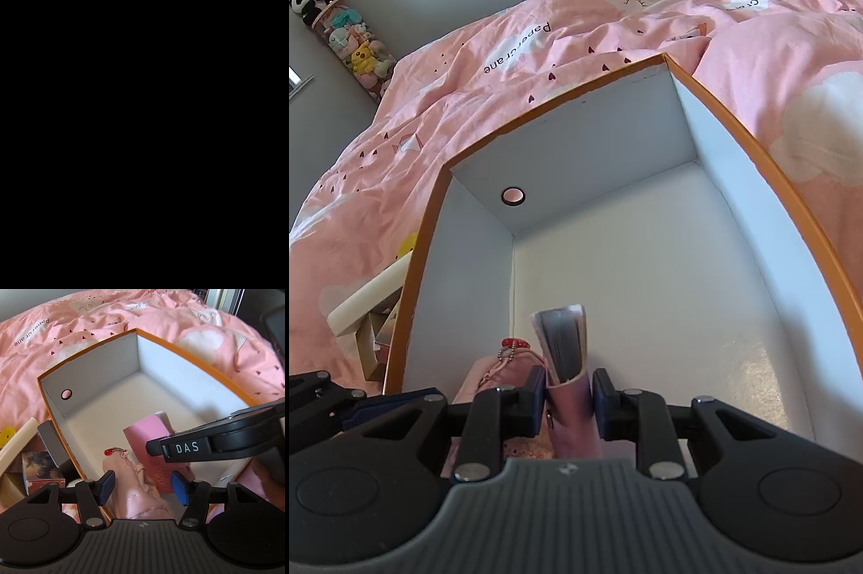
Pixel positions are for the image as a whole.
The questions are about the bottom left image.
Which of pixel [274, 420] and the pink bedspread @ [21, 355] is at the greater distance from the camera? The pink bedspread @ [21, 355] lies farther out.
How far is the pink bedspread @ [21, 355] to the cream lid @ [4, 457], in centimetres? ~41.8 cm
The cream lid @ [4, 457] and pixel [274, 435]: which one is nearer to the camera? Pixel [274, 435].
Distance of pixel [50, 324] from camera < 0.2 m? no
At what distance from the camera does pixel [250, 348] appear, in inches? The depth is 11.7 in.
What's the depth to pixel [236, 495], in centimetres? That's 7.7 cm.
